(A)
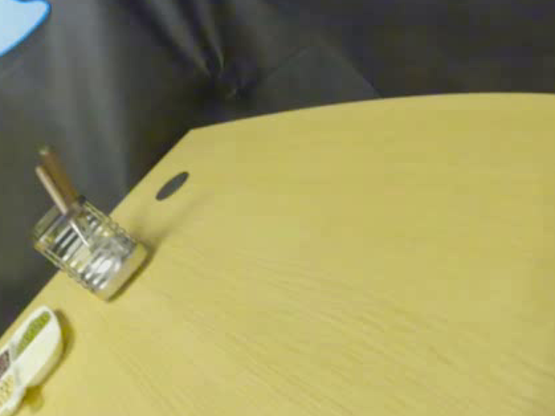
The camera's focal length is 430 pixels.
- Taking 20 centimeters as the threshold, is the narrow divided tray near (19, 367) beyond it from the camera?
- Yep
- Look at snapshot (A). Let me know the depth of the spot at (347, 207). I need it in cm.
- Approx. 30.1 centimeters
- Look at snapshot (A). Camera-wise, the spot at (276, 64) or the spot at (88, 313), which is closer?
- The spot at (88, 313)
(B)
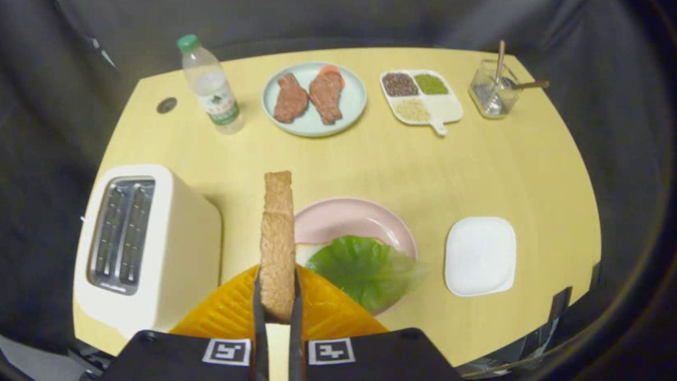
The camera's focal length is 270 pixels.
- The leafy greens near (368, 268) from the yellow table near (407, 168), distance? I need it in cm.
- Approx. 20.7 centimeters
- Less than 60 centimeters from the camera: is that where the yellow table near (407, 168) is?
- Yep
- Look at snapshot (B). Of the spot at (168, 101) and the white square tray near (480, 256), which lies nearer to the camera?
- The white square tray near (480, 256)
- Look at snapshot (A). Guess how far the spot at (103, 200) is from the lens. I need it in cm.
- Approx. 74.3 centimeters
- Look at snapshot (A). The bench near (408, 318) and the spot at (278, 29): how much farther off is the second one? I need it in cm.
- Approx. 68.4 centimeters
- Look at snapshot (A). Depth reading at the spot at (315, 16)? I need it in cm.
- Approx. 83.8 centimeters
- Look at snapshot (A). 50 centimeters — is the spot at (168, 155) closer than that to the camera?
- Nope
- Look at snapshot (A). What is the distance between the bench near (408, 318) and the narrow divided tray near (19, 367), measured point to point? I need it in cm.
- Approx. 40.8 centimeters
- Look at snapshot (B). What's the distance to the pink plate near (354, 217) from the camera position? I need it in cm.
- Approx. 40.0 centimeters
